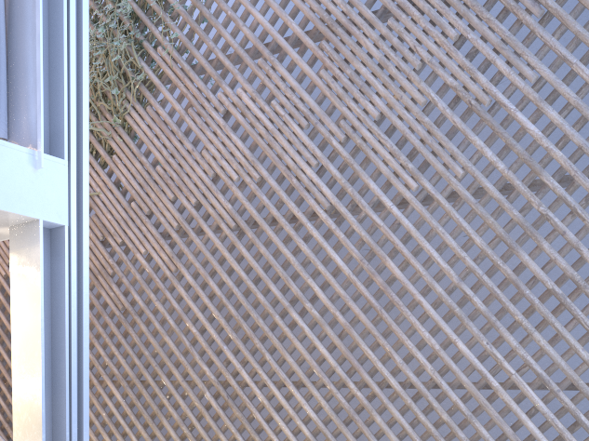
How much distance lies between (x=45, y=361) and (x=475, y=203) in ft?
6.44

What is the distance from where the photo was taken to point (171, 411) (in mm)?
4079

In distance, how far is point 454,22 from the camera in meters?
3.69

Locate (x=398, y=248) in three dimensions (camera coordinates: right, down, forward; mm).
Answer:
(449, 123, 3585)

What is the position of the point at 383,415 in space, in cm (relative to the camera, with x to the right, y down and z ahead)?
(57, 113, 479)

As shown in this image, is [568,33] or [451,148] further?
[568,33]

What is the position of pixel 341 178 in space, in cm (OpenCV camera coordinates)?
(20, -16, 382)

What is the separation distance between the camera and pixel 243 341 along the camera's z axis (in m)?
3.99

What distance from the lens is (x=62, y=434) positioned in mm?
2101

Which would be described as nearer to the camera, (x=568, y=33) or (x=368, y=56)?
(x=368, y=56)

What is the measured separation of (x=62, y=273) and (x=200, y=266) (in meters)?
1.97

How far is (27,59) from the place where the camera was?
2278mm

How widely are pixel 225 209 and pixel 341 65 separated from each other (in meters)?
0.81

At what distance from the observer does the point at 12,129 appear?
229cm

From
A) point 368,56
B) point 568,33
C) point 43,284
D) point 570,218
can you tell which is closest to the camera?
point 43,284

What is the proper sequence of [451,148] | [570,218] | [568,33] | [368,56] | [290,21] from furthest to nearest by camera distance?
[568,33] → [290,21] → [368,56] → [451,148] → [570,218]

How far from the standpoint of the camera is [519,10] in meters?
3.55

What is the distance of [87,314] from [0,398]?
306cm

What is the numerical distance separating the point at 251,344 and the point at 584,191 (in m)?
2.32

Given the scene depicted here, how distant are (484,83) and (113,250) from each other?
84.2 inches

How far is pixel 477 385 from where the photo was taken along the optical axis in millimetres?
3302

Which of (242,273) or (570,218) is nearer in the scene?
(570,218)

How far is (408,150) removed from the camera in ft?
16.8
